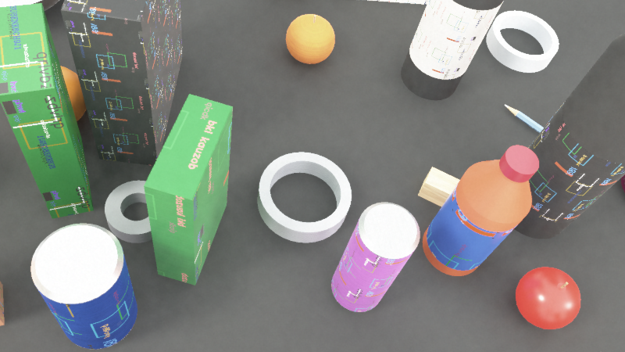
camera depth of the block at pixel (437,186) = 65.3 cm
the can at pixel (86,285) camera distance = 44.0 cm
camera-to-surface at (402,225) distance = 49.5 cm
